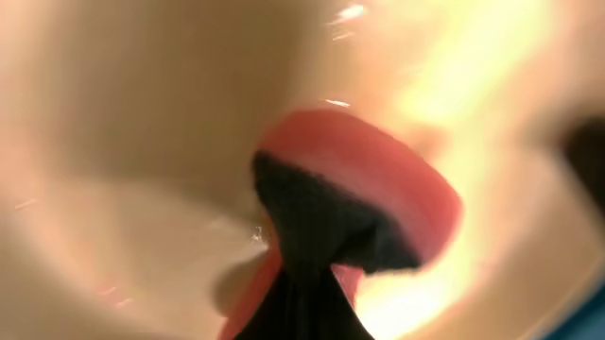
What is the distance between the camera and pixel 347,189?
Answer:
About 0.099 m
Distance of the red-and-black sponge at 359,197 from the lens?
Answer:
About 0.100 m
Between pixel 227,246 and pixel 549,59, which is further from where the shot was taken?
Answer:
Pixel 227,246
Is it the case that pixel 538,234 lies farther from the camera than pixel 561,46? True or false?
Answer:
True
